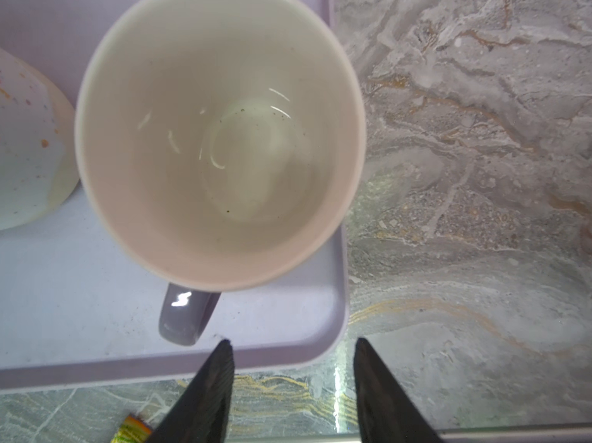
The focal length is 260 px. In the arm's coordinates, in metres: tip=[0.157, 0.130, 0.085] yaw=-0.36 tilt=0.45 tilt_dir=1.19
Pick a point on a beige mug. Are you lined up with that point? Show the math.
Beige mug: pixel (221, 134)
Where the gripper would land: (290, 288)
Error right in the image ≈ -0.041 m
Error up in the image ≈ 0.089 m
Image right, in the arm's axes = (cos(yaw), sin(yaw)) = (cos(-0.36), sin(-0.36)) = (0.936, -0.352)
Image up, in the arm's axes = (-sin(yaw), cos(yaw)) = (0.352, 0.936)
Move = error right × image right + error up × image up = -0.041 × (0.936, -0.352) + 0.089 × (0.352, 0.936) = (-0.007, 0.098) m
Target = tip + move = (0.157, 0.130) + (-0.007, 0.098) = (0.150, 0.228) m
Distance to move = √((-0.007)² + 0.098²) = 0.098 m
Lined up (within 0.02 m)? 0.098 ≥ 0.02, so no
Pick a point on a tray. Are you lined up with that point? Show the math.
Tray: pixel (40, 313)
Where the gripper would land: (290, 288)
Error right in the image ≈ -0.158 m
Error up in the image ≈ -0.015 m
Image right, in the arm's axes = (cos(yaw), sin(yaw)) = (cos(-0.36), sin(-0.36)) = (0.936, -0.352)
Image up, in the arm's axes = (-sin(yaw), cos(yaw)) = (0.352, 0.936)
Move = error right × image right + error up × image up = -0.158 × (0.936, -0.352) + (-0.015) × (0.352, 0.936) = (-0.153, 0.042) m
Target = tip + move = (0.157, 0.130) + (-0.153, 0.042) = (0.004, 0.172) m
Distance to move = √((-0.153)² + 0.042²) = 0.159 m
Lined up (within 0.02 m)? 0.159 ≥ 0.02, so no
